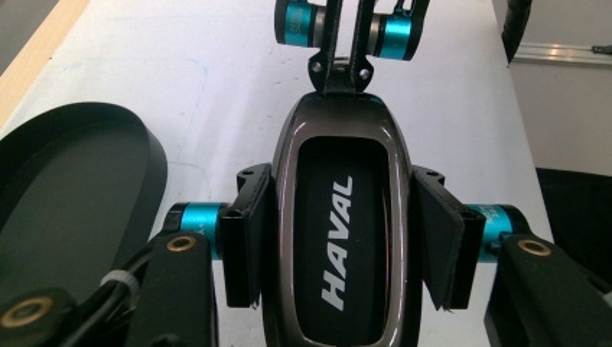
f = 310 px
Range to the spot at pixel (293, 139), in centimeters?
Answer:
It's roughly 8.7 cm from the lens.
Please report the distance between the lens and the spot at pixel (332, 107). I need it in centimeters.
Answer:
The depth is 9.0 cm.
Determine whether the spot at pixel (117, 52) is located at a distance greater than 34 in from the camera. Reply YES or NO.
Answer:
NO
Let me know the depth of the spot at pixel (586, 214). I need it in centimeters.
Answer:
Roughly 36.5 cm.
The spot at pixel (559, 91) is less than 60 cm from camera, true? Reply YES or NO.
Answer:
NO
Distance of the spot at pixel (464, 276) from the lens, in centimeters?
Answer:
Close to 7.0 cm.
